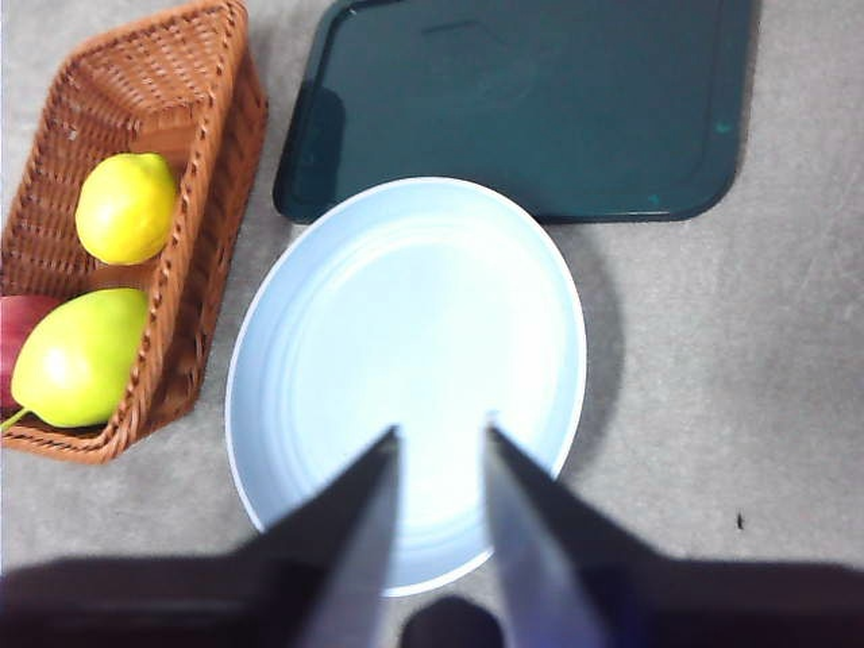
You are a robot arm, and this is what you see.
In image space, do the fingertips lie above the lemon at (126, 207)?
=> No
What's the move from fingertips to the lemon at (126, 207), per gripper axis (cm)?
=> Left by 19.2cm, up by 0.3cm, forward by 26.8cm
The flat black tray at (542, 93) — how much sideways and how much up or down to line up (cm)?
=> Right by 5.1cm, up by 6.8cm
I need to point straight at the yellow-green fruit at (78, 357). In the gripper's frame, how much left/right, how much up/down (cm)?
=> Left by 19.3cm, down by 6.2cm
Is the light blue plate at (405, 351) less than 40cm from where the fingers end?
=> Yes
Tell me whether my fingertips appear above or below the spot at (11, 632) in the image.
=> Above
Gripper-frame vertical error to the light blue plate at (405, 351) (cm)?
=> Down by 5.7cm
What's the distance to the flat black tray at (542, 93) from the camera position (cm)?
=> 31.9cm
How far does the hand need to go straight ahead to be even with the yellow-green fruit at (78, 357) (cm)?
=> 19.2cm
